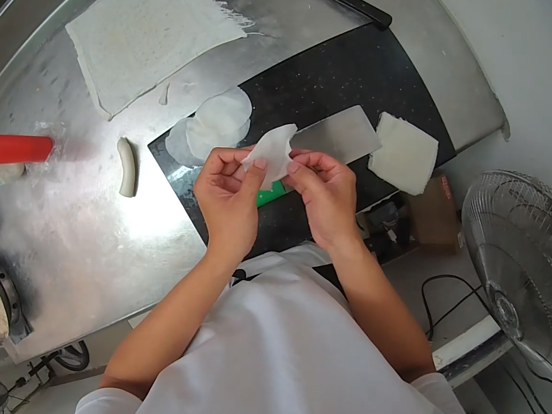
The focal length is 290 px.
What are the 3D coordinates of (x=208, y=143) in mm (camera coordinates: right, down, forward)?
(-121, -119, 513)

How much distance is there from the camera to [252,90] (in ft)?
1.644

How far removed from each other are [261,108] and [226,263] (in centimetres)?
31.0

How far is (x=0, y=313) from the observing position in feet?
1.705

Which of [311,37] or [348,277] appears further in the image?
[311,37]

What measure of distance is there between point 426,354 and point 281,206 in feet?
1.178

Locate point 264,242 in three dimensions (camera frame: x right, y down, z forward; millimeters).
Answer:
(-21, 66, 532)

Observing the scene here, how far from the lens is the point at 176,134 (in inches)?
20.01

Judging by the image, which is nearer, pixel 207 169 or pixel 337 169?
pixel 207 169

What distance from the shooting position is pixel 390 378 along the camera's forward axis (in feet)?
0.697

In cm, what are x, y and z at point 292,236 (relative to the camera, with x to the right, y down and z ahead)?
(3.2, 5.5, 54.6)

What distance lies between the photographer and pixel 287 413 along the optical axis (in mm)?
181

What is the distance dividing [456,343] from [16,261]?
50.52 inches

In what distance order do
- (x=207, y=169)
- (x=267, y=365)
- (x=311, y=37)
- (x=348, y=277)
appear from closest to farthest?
(x=267, y=365) → (x=207, y=169) → (x=348, y=277) → (x=311, y=37)

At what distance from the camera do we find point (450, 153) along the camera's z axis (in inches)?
20.38

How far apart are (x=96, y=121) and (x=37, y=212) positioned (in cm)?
30.0

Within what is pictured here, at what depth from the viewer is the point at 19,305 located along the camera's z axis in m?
0.593

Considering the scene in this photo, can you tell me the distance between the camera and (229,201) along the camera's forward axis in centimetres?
30.0

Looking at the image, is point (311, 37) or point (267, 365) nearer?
point (267, 365)

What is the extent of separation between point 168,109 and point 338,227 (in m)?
0.407

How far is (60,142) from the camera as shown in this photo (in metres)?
0.523

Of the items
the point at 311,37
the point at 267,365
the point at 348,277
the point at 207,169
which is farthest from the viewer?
the point at 311,37

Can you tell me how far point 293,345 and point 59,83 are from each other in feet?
2.431
